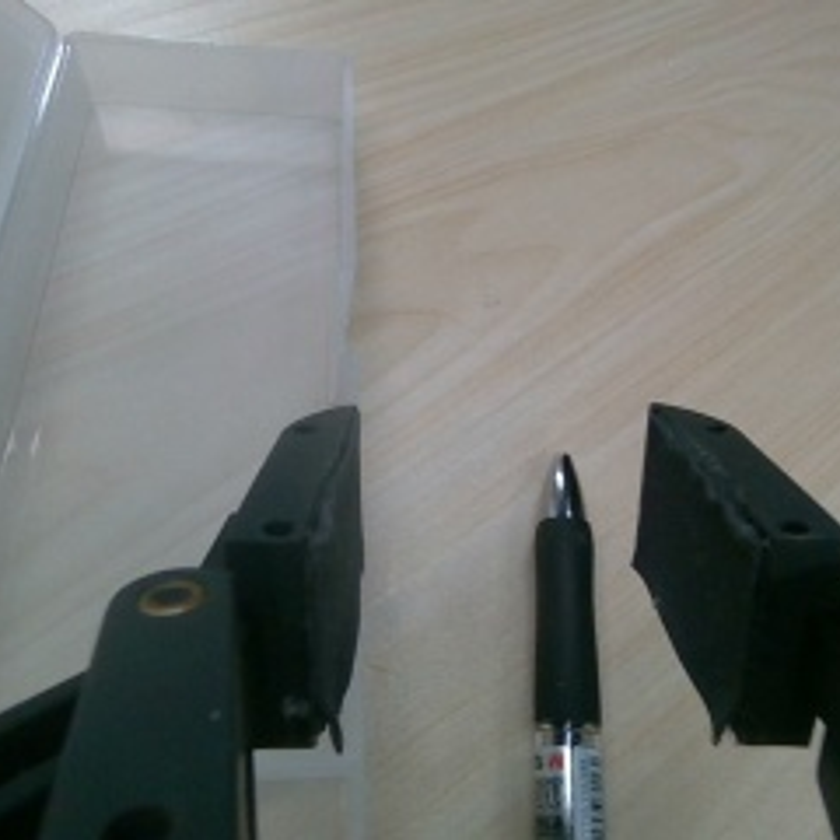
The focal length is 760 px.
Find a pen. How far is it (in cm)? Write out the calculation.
Pixel: (568, 680)
Opposite edges: (537, 647), (593, 647)
Size in pixels = 593 − 537 = 56 px
Real size ≈ 1.0 cm
Depth = focal length × real size ÷ size in pixels = 760 × 1.0 ÷ 56 = 13.6 cm
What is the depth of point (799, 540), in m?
0.071
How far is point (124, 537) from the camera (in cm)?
14.6
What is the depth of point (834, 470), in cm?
17.8
